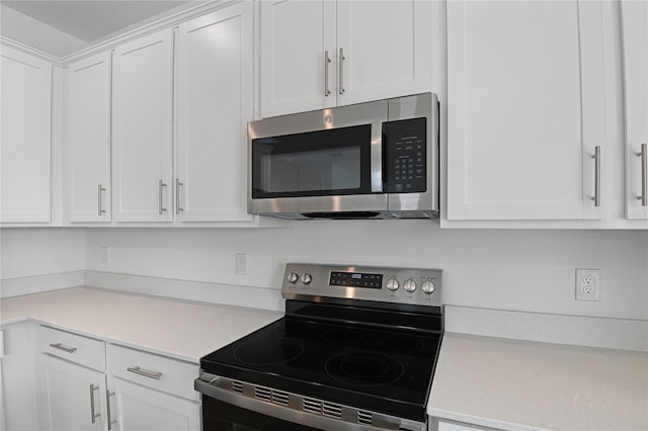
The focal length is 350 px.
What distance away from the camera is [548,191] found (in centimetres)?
104

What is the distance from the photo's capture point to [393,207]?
1.20 metres

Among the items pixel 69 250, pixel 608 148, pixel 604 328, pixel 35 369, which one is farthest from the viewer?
pixel 69 250

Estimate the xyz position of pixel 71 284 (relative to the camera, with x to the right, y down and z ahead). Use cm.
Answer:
(-183, 50, 251)

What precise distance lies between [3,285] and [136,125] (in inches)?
54.7

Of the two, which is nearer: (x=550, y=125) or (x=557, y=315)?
(x=550, y=125)

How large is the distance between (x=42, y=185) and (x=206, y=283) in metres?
1.18

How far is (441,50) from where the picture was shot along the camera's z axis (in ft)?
3.89

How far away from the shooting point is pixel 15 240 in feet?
7.29

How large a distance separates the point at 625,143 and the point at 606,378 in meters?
0.69

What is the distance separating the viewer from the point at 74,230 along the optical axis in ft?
8.36

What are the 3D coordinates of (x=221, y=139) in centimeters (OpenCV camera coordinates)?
(-48, -36, 161)

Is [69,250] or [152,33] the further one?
[69,250]

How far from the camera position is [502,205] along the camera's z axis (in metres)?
1.10

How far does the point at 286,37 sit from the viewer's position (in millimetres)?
1438

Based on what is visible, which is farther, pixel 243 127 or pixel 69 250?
pixel 69 250

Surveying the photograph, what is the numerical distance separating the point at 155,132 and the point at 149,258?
910mm

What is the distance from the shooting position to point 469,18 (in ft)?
3.74

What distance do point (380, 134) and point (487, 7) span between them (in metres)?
0.52

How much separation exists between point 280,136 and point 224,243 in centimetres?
86

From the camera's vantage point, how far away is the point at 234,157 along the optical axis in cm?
157

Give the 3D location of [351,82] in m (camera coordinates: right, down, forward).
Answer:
(0.11, -0.51, 1.31)

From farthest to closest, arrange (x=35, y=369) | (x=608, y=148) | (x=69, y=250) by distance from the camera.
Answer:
(x=69, y=250), (x=35, y=369), (x=608, y=148)
